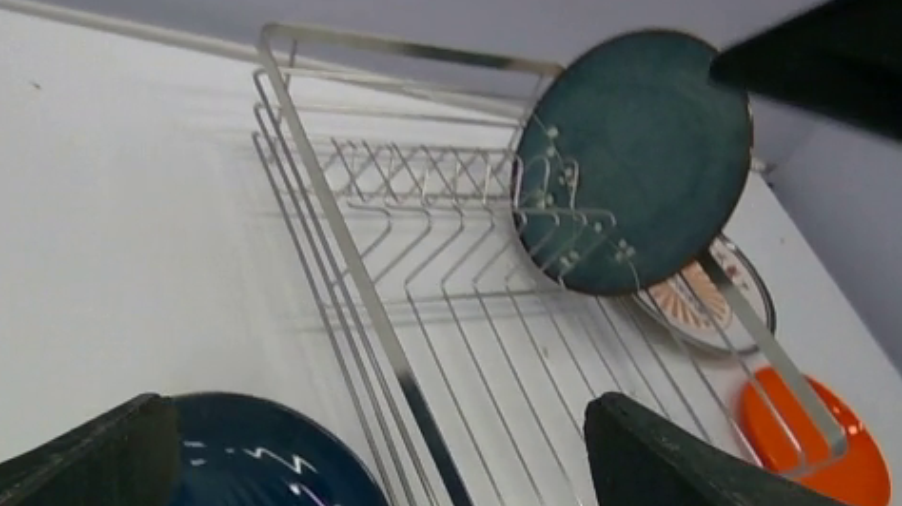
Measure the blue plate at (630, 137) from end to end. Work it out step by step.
Physical span: about 19.2 cm
Endpoints: (633, 33), (633, 291)
Apparent span = 291 - 33 = 258 px
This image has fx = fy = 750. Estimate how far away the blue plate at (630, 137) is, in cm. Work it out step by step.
Depth = focal length * physical span / apparent span = 750 * 19.2 / 258 = 55.8 cm
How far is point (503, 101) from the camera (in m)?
0.813
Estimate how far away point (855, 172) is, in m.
0.922
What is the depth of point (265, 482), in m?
0.401
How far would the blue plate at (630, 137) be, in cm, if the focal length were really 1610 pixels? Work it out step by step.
Depth = focal length * physical span / apparent span = 1610 * 19.2 / 258 = 119.8 cm
